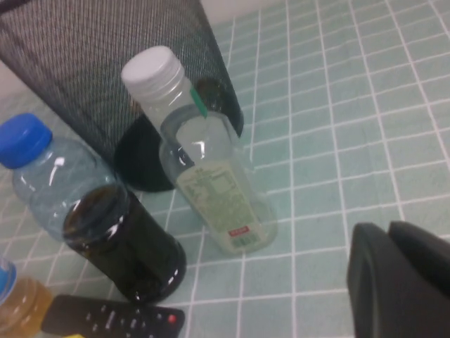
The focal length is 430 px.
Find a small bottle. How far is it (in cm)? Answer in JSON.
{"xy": [204, 161], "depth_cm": 31.4}
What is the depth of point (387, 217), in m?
0.369
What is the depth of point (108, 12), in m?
0.416
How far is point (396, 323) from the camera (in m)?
0.073
